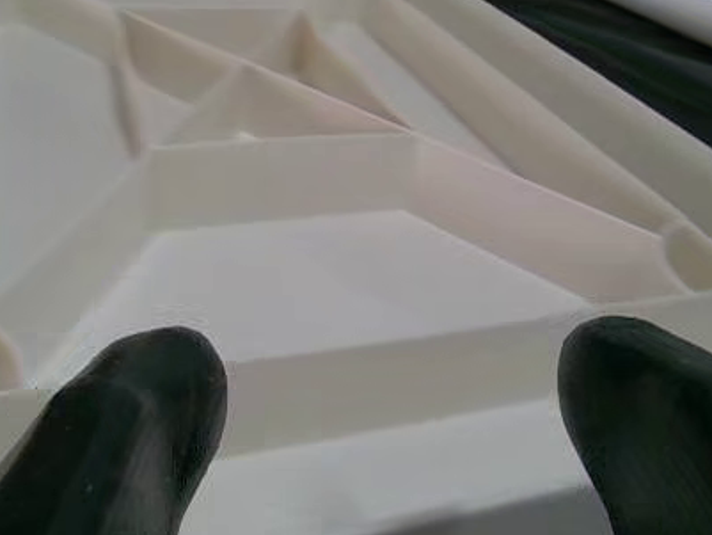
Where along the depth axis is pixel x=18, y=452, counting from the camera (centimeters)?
6.4 cm
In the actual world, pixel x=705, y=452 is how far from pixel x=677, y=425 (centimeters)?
0.4 cm
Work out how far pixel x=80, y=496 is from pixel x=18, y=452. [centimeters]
0.9 cm
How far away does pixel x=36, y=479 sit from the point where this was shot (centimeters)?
6.1 cm
